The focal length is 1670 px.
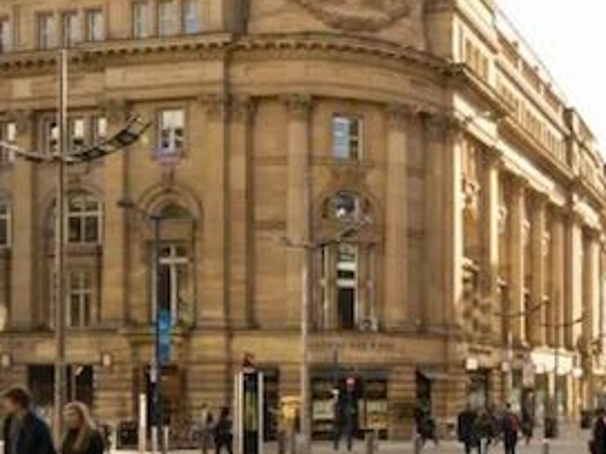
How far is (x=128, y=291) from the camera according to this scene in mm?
70186

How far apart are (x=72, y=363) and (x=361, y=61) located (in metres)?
17.2

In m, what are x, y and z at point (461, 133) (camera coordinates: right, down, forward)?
(6.93, -4.11, 73.21)

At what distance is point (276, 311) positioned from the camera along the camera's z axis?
68.0 meters

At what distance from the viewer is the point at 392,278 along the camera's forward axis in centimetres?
6887

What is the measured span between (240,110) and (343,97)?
4156mm

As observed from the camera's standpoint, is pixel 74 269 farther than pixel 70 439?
Yes

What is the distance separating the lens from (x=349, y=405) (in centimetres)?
6233

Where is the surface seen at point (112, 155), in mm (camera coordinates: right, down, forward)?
(-7731, -2989, 70711)

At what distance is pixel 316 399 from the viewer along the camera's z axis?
68.3 metres

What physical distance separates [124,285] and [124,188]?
3930 millimetres

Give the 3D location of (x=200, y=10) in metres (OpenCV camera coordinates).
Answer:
(-4.15, -8.85, 69.01)

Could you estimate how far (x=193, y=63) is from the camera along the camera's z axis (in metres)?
68.9

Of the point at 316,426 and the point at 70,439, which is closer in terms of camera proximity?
the point at 70,439

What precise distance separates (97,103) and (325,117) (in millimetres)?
9897

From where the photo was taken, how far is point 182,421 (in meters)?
67.9

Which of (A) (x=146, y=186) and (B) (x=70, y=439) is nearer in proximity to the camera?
(B) (x=70, y=439)

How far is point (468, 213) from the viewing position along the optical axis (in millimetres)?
76186

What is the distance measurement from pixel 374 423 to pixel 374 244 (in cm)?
728

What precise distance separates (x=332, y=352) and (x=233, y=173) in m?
8.21

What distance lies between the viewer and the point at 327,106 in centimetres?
6832
